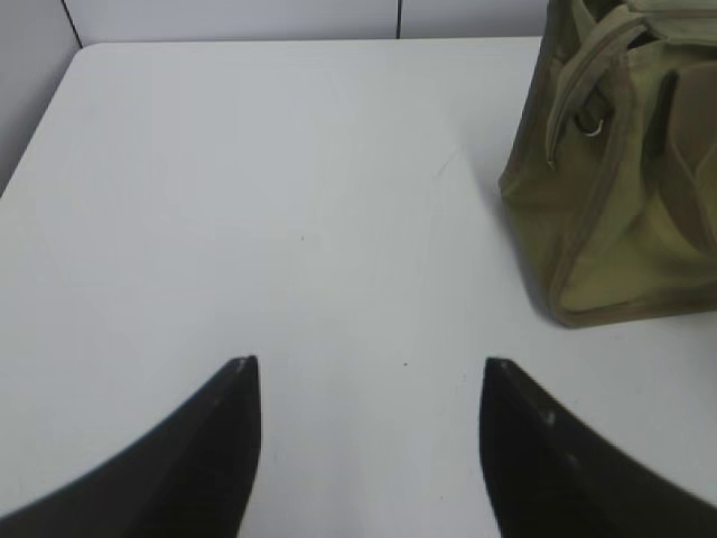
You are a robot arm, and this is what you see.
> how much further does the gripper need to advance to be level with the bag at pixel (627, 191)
about 0.226 m
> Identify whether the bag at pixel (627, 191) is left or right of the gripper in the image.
right
